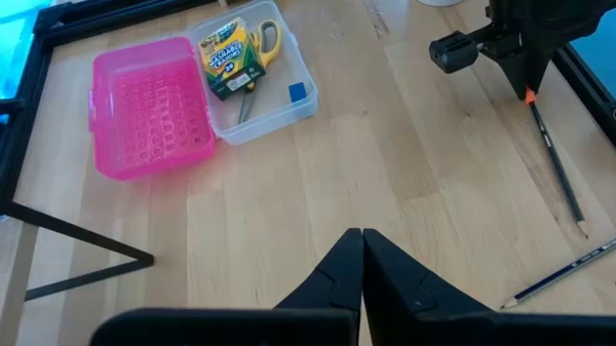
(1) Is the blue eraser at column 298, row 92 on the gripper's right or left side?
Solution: For the blue eraser at column 298, row 92, it's left.
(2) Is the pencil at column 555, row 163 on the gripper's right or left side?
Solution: For the pencil at column 555, row 163, it's right.
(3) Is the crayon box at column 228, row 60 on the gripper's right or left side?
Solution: For the crayon box at column 228, row 60, it's left.
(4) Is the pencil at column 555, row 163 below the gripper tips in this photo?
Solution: No.
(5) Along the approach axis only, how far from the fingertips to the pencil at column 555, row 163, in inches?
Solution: Around 9.4 in to go.
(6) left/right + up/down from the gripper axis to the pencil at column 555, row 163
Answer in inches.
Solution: The in-plane displacement from the gripper axis to the pencil at column 555, row 163 amounts to 8.8 in to the right and 1.5 in down.
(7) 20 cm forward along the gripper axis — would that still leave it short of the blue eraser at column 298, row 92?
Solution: Yes
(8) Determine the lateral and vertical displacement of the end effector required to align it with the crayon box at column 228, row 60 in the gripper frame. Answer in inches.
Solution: It's 5.8 in to the left and 2.6 in up in the gripper's frame.
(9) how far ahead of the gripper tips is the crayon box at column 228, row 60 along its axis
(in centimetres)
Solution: About 37.0 cm, forward only.
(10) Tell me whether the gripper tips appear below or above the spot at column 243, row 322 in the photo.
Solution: In the photo, the gripper tips are above the spot at column 243, row 322.
